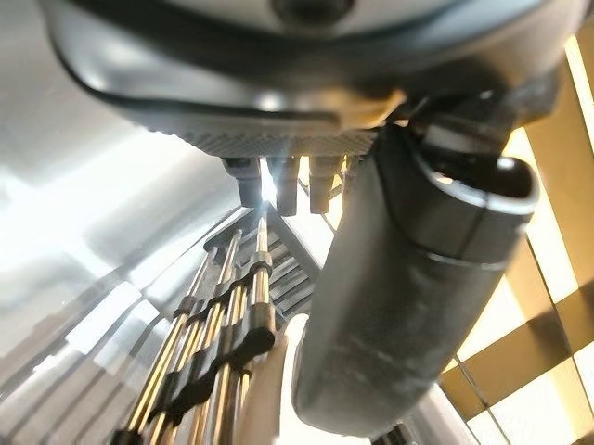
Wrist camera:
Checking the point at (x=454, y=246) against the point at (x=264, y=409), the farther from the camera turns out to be the point at (x=264, y=409).
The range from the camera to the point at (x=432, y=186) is 4.6 centimeters.
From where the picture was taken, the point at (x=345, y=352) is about 6.5 centimeters away.
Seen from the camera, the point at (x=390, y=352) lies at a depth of 6.1 centimeters.
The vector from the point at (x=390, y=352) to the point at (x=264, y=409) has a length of 4.1 centimeters.
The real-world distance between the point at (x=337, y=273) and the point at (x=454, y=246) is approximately 2.5 centimeters.
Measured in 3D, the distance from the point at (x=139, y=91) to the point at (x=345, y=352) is 6.8 centimeters.
